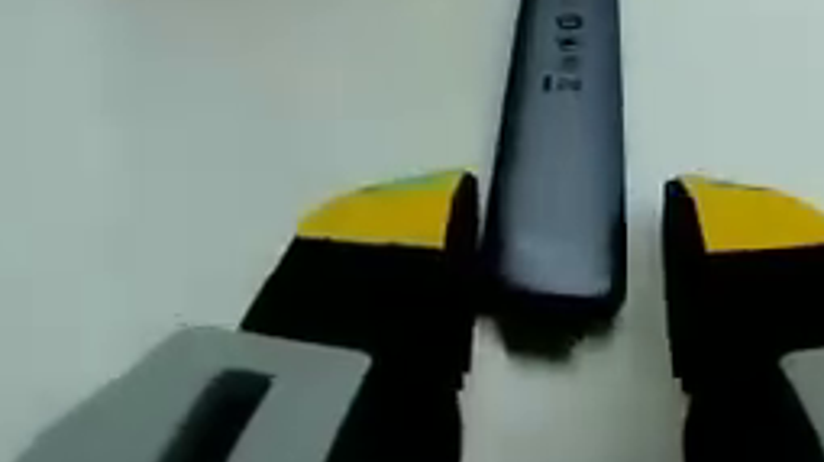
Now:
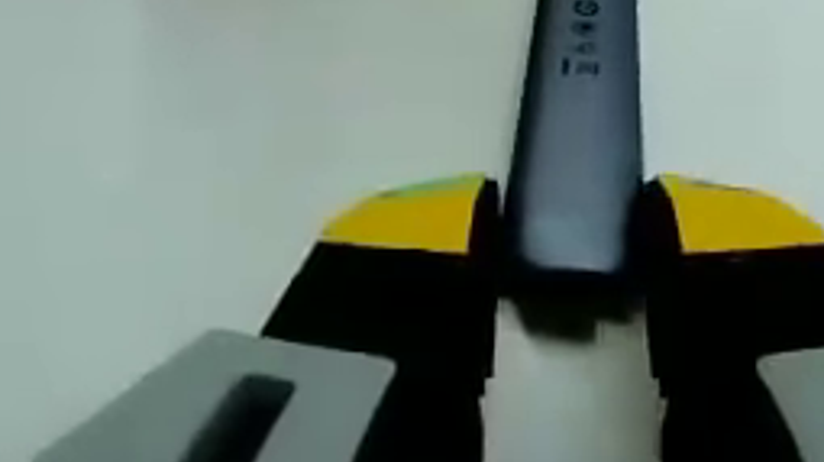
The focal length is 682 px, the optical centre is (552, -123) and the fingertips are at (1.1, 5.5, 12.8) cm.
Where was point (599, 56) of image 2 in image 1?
[582, 72]
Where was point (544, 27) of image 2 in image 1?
[525, 41]
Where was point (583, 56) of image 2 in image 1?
[565, 72]
